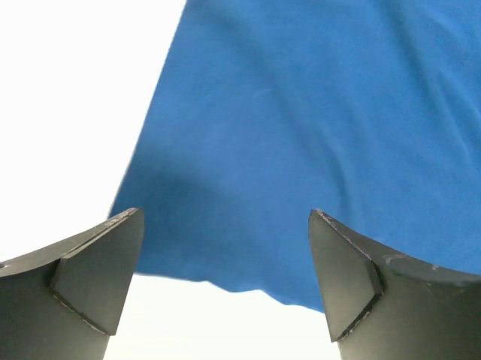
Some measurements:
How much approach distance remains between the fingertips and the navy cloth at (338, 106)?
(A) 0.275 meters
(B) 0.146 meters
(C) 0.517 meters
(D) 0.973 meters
(B)
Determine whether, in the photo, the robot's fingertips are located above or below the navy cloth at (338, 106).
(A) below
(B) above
(A)
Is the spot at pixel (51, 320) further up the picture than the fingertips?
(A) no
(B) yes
(A)
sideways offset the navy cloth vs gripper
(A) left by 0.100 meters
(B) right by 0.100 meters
(B)
